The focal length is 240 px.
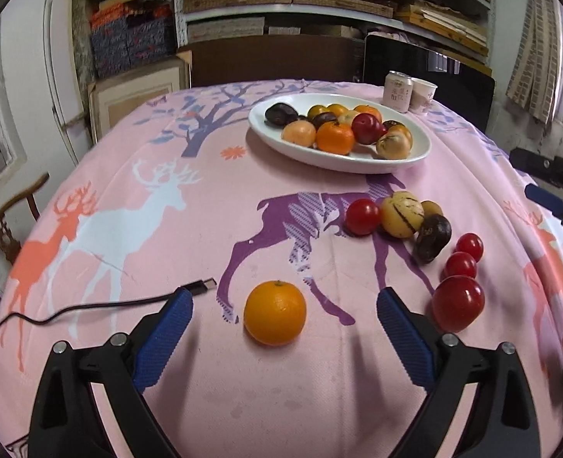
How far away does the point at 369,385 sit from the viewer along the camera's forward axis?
4.39 inches

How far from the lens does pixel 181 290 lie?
105 millimetres

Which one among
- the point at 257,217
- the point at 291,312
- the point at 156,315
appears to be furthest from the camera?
the point at 257,217

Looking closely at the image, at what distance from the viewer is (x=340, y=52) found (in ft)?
3.04

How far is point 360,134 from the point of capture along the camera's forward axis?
9.96 inches

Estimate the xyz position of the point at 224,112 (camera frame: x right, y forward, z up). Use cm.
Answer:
(-10.4, 38.7, 21.0)

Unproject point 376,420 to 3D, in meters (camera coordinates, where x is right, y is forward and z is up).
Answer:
(0.054, 0.095, -0.110)

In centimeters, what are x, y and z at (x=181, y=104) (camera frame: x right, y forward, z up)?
(-22.6, 44.8, 27.8)

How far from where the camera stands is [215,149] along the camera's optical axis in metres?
0.29

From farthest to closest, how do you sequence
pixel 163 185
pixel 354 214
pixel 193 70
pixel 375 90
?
pixel 193 70 → pixel 375 90 → pixel 163 185 → pixel 354 214

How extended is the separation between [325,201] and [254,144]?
0.453 feet

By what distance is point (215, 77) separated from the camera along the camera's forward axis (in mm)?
965

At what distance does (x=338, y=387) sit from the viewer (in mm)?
113

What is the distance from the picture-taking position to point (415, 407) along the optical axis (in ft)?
0.32

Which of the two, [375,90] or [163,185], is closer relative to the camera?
[163,185]

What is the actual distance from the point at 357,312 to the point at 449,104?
1.49 m

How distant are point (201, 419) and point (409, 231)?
7.88 inches

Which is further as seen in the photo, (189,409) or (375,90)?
(375,90)

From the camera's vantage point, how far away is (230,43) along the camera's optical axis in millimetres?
874

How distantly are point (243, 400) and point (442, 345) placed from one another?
0.11m

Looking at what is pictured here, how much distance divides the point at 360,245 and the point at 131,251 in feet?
0.64

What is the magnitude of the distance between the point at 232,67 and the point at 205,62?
0.14 m
